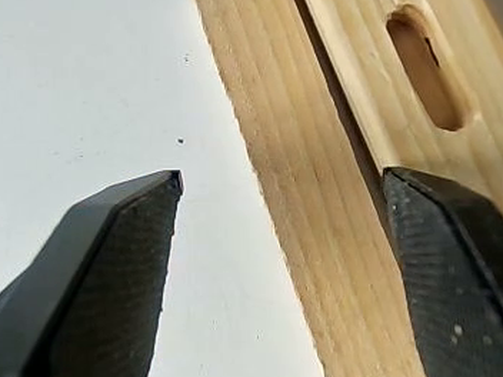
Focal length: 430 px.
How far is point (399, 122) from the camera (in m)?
0.102
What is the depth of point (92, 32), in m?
0.132
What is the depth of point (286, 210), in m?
0.109
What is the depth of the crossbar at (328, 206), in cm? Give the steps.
Actual size ~ 2.5 cm
Opposite edges: (275, 225), (369, 193)
Size in the image = sqrt((369 - 275)**2 + (225 - 193)**2) = 99 px
Depth = focal length * actual size / size in the image = 430 * 2.5 / 99 = 10.9 cm
